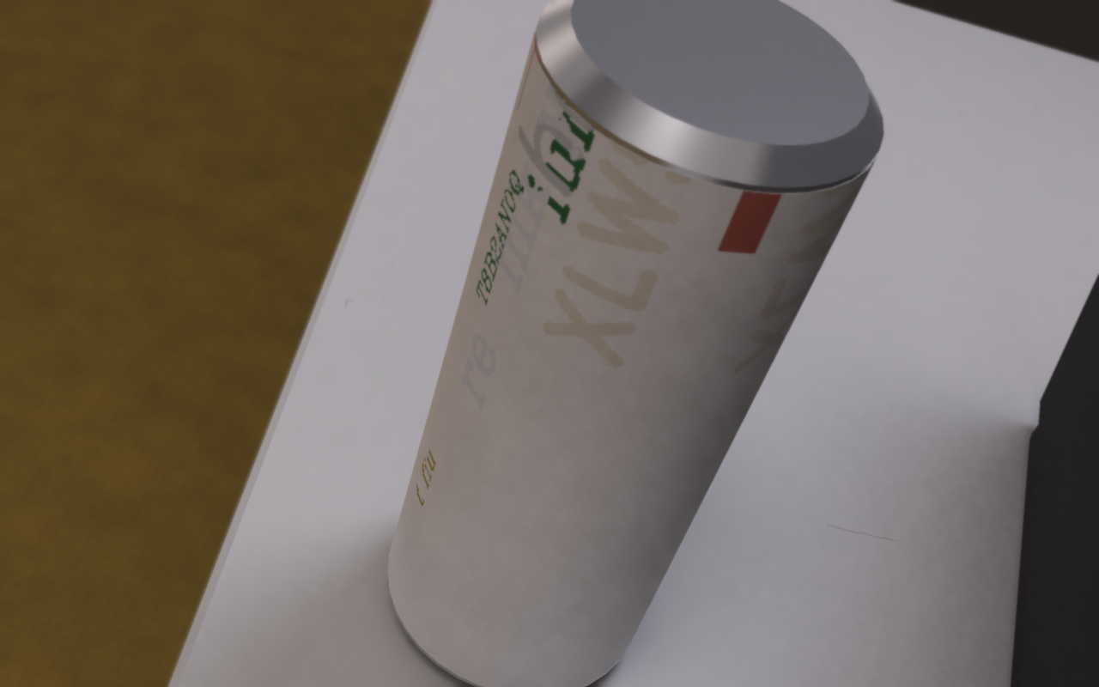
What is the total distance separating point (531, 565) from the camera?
236 mm

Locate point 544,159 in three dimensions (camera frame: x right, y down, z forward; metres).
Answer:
(-0.001, -0.026, 0.192)

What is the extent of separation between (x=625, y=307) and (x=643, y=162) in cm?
2.4

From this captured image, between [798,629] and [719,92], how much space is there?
0.15 metres

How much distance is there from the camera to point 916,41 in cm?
52.0

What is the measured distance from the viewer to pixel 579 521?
227mm

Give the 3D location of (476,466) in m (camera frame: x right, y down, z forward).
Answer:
(-0.012, 0.021, 0.229)

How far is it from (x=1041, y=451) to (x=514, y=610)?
0.539 ft

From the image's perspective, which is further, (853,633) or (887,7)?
(887,7)

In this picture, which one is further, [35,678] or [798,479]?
[35,678]

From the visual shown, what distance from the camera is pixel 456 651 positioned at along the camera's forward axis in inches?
10.14

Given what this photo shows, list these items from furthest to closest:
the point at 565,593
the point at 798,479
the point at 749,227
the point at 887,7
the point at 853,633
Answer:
the point at 887,7
the point at 798,479
the point at 853,633
the point at 565,593
the point at 749,227

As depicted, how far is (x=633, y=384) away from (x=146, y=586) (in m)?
1.12

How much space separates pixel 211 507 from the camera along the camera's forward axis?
4.334 ft

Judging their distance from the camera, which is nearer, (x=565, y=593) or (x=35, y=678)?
(x=565, y=593)

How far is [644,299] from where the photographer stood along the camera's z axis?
194 mm

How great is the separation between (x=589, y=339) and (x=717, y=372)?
21 millimetres

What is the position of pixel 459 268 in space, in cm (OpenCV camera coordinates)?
(-2.3, -2.0, 35.7)

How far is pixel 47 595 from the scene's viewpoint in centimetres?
120.8

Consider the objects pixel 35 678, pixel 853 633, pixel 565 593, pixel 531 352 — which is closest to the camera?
pixel 531 352

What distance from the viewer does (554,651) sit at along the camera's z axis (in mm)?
253

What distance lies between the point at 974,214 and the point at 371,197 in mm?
199

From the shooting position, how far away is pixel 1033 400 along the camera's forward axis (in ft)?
1.24
